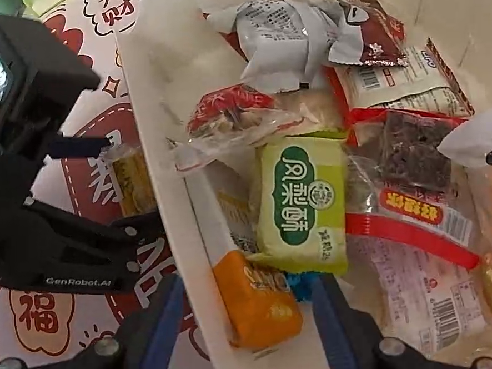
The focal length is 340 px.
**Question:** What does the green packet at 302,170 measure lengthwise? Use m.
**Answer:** 0.064

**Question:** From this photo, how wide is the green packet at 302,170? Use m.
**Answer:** 0.039

